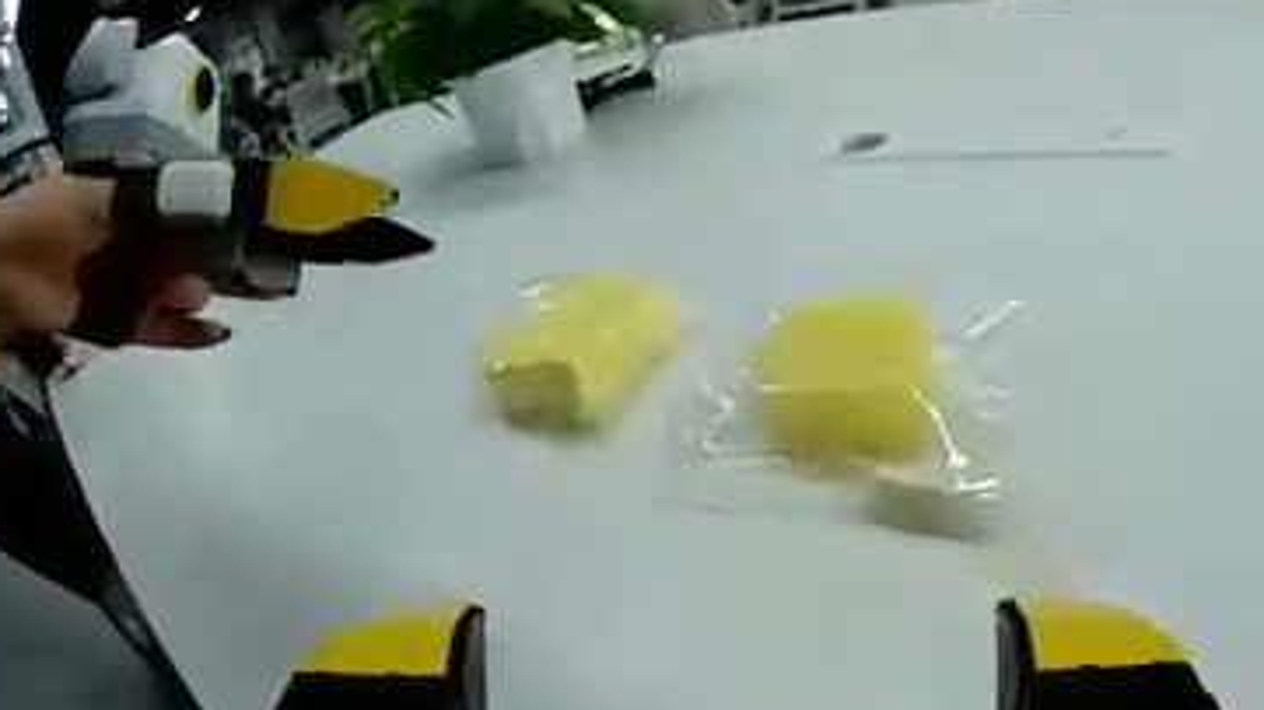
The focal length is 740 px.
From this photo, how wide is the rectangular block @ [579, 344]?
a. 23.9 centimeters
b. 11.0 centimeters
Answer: b
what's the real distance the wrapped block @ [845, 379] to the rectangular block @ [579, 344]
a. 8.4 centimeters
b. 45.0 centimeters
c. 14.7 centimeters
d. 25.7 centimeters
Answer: c
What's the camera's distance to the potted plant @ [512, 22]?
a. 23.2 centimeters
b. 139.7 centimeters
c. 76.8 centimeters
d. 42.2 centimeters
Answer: c
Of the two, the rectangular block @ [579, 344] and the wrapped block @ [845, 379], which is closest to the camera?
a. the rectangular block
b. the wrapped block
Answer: b
